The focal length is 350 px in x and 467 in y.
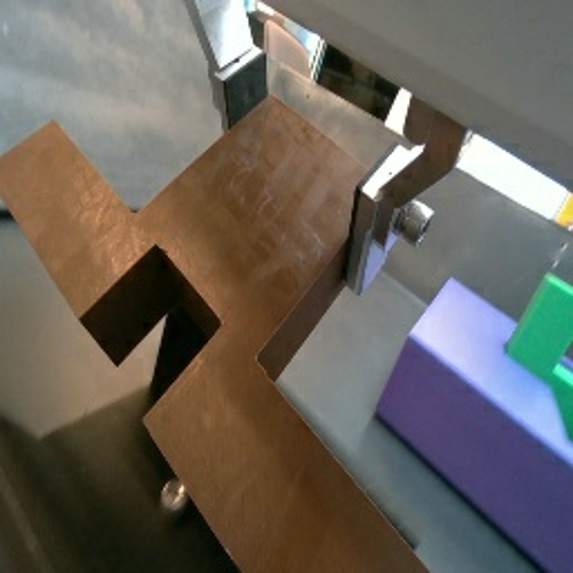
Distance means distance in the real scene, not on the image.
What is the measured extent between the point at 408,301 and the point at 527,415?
0.932ft

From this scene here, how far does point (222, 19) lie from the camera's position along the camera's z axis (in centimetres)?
12.3

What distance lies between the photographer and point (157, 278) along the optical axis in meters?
0.122

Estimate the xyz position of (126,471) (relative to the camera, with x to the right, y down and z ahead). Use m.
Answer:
(-0.059, 0.053, 0.133)

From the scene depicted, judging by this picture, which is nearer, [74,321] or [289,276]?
[289,276]

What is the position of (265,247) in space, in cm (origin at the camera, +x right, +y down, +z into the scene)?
(-0.5, -0.9, 11.4)

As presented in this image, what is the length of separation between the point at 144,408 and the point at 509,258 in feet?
1.557

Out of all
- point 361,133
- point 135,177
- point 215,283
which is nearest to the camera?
point 215,283

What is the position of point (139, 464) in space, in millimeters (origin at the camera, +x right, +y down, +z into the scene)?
(-56, 53, 138)

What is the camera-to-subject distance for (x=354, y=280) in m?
0.126

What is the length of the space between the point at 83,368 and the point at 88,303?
0.082 m

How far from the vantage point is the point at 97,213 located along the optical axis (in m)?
0.117

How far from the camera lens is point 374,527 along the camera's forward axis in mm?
78

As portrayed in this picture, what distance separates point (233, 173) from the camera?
127mm

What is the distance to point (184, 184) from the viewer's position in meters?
0.124

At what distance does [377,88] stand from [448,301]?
3537mm

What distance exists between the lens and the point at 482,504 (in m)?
0.212

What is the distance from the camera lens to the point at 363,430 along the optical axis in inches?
9.03

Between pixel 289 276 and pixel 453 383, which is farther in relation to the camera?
pixel 453 383

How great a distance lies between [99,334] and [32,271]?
129mm

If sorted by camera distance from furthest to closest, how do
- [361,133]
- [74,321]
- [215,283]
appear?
[361,133]
[74,321]
[215,283]

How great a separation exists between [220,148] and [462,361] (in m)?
0.187

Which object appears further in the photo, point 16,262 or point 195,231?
point 16,262
